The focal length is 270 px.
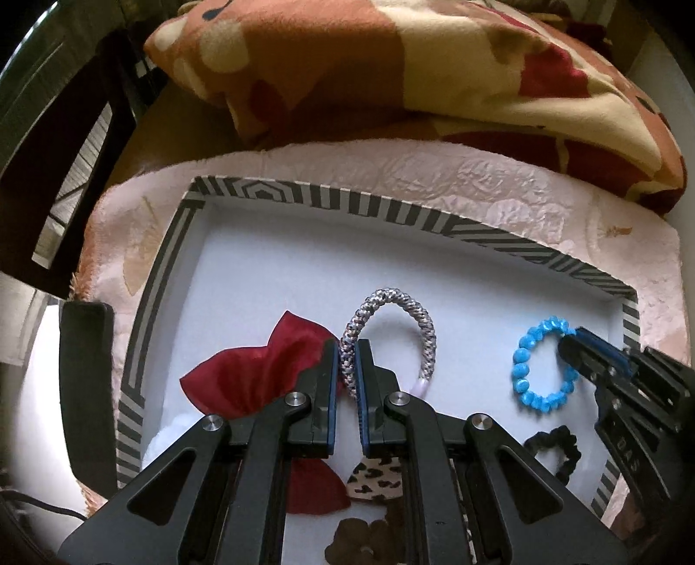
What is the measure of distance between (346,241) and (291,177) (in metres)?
0.051

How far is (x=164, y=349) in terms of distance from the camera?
0.126 meters

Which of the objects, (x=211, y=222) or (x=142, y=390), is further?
(x=211, y=222)

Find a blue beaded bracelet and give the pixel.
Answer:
[523, 370]

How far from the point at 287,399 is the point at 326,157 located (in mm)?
130

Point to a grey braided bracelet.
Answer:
(403, 304)

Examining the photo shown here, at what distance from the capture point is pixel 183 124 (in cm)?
20.4

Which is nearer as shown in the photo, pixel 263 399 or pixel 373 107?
pixel 263 399

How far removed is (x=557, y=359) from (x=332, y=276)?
161 mm

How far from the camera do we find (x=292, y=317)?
12.4 centimetres

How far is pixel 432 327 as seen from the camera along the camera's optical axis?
13.1 centimetres

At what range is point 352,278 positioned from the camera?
14.5 centimetres

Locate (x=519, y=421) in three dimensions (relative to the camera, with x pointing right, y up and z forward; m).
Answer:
(0.108, -0.085, 0.123)

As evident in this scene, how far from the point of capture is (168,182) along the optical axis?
0.150 m

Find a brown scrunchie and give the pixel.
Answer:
(360, 539)

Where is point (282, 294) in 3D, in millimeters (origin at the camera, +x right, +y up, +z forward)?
(-34, -6, 143)

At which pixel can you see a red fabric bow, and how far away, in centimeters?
(256,370), 11.1 centimeters

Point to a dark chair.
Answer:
(65, 152)

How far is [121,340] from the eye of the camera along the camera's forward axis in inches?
5.28

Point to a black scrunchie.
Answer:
(560,448)

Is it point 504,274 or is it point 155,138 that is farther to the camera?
point 155,138

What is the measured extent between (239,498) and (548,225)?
22.5cm

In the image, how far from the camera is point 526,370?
12.5 cm
